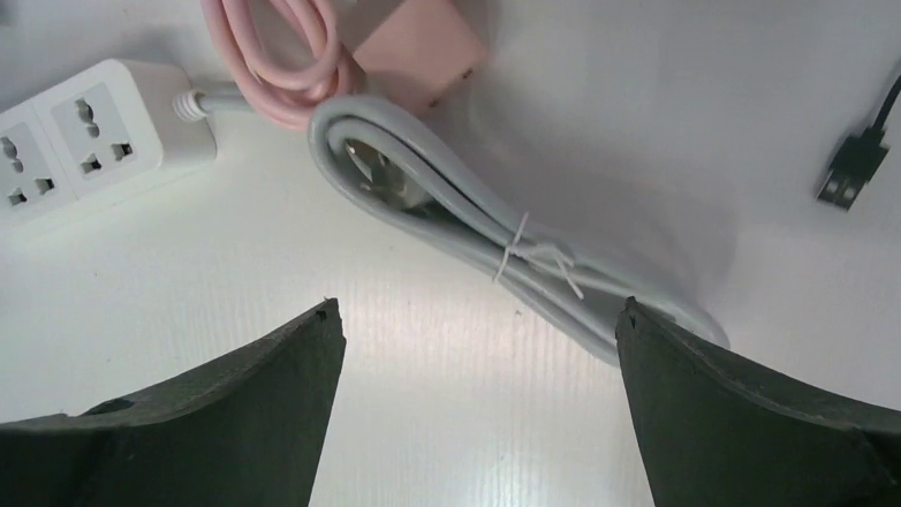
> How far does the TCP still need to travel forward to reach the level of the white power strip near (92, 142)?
About 0.093 meters.
